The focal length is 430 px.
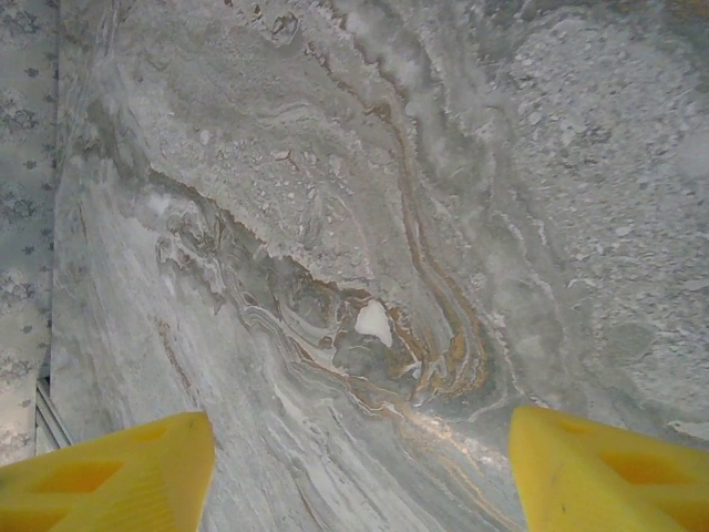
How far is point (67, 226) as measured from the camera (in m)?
0.50

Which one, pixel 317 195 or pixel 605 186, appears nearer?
pixel 605 186

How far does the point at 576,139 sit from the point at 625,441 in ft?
0.31

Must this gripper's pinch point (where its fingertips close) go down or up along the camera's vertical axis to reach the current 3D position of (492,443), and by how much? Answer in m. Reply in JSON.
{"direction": "down", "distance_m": 0.028}

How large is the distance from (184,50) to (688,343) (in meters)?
0.33

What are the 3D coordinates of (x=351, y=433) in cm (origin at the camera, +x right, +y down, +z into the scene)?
(-0.2, 7.8, 20.1)

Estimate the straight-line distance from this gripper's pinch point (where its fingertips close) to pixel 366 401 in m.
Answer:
0.10

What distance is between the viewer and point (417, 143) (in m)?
0.17

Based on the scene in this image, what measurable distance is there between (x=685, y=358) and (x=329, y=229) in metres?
0.14

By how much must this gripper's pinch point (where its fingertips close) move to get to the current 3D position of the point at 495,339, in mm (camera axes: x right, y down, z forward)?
(48, -10, 59)

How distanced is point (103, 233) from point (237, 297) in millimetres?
239

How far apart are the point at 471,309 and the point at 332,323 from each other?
0.240 ft

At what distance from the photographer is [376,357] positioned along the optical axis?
0.19 meters

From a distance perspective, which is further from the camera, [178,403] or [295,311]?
[178,403]

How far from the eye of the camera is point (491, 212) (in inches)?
5.96

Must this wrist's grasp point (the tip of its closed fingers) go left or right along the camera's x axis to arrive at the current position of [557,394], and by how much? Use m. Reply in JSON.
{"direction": "right", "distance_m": 0.064}

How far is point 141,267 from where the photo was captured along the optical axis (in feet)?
1.18

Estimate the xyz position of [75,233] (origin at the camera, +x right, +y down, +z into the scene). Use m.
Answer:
(-0.312, -0.037, 0.478)

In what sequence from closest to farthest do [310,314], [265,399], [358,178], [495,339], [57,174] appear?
1. [495,339]
2. [358,178]
3. [310,314]
4. [265,399]
5. [57,174]

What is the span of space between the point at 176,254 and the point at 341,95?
184 millimetres

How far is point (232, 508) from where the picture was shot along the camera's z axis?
27.6 centimetres

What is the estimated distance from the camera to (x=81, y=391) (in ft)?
1.59

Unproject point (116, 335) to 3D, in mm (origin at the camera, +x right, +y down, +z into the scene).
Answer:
(-224, 64, 402)

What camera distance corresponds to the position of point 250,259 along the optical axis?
251 mm

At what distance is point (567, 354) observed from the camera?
0.445ft

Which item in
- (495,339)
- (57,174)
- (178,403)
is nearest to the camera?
(495,339)

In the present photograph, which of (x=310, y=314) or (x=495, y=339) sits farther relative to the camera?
(x=310, y=314)
